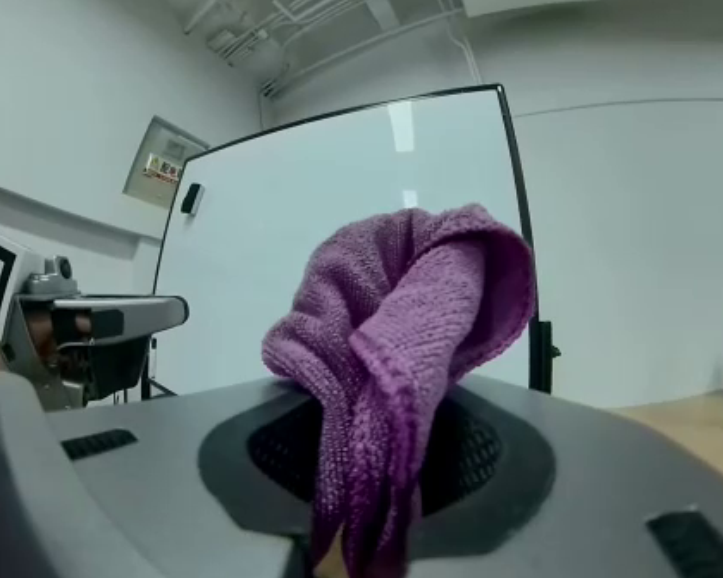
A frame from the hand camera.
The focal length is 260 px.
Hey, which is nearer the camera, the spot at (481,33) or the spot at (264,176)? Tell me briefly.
The spot at (264,176), by the look of it.
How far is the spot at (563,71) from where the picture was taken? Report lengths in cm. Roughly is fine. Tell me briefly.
85 centimeters.
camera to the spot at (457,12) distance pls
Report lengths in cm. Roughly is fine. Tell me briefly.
Roughly 105 centimeters.
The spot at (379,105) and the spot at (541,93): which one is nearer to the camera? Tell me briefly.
The spot at (379,105).
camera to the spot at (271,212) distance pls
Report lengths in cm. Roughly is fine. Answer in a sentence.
Its depth is about 69 centimeters.
